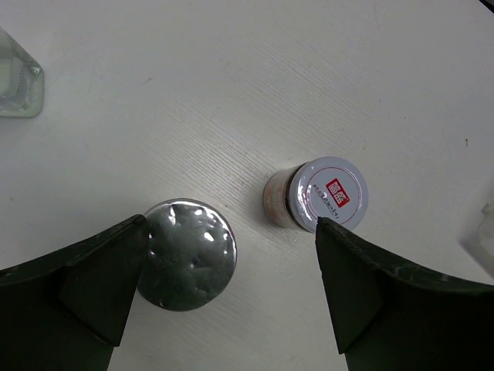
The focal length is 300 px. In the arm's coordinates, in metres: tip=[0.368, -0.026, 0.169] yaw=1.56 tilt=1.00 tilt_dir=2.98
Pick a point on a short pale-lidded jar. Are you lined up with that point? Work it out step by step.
Short pale-lidded jar: pixel (328, 194)
Where the gripper would land if lowered vertically: (225, 222)
Gap right in the picture ≈ 0.085 m
Gap up in the picture ≈ 0.020 m
Picture right, in the arm's axes = (cos(yaw), sin(yaw)) = (cos(1.56), sin(1.56)) = (0.011, 1.000)
Picture up, in the arm's axes = (-sin(yaw), cos(yaw)) = (-1.000, 0.011)
Move = gap right * picture right + gap up * picture up = 0.085 * (0.011, 1.000) + 0.020 * (-1.000, 0.011) = (-0.019, 0.085) m
Target = tip + move = (0.368, -0.026) + (-0.019, 0.085) = (0.349, 0.059) m
Length of the move = sqrt((-0.019)^2 + 0.085^2) = 0.087 m
Lined up (within 0.02 m)? 0.087 >= 0.02, so no
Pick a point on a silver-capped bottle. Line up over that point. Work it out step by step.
Silver-capped bottle: pixel (187, 253)
Where the gripper would land if lowered vertically: (225, 222)
Gap right in the picture ≈ -0.021 m
Gap up in the picture ≈ -0.016 m
Picture right, in the arm's axes = (cos(yaw), sin(yaw)) = (cos(1.56), sin(1.56)) = (0.011, 1.000)
Picture up, in the arm's axes = (-sin(yaw), cos(yaw)) = (-1.000, 0.011)
Move = gap right * picture right + gap up * picture up = -0.021 * (0.011, 1.000) + (-0.016) * (-1.000, 0.011) = (0.016, -0.021) m
Target = tip + move = (0.368, -0.026) + (0.016, -0.021) = (0.384, -0.047) m
Length of the move = sqrt(0.016^2 + (-0.021)^2) = 0.026 m
Lined up to begin with (within 0.02 m)? 0.026 >= 0.02, so no
